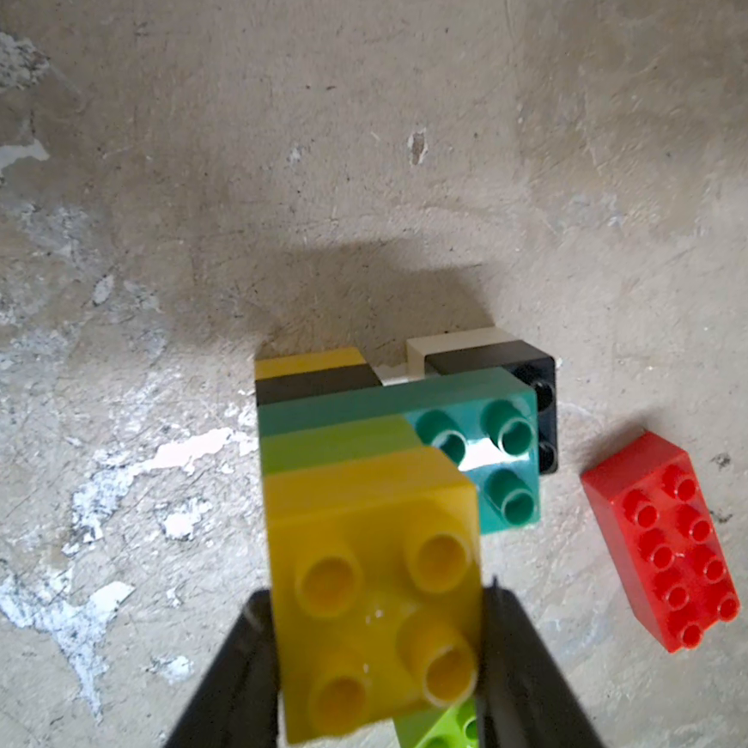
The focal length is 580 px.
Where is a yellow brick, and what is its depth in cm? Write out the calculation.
Pixel: (373, 524)
Endpoints: (273, 604), (480, 582)
Size in the image = sqrt((480 - 273)^2 + (604 - 582)^2) = 208 px
Real size: about 3.0 cm
Depth = focal length * real size / size in the image = 580 * 3.0 / 208 = 8.4 cm
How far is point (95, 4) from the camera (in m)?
0.15
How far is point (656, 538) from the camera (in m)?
0.19
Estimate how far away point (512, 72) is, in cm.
18.3
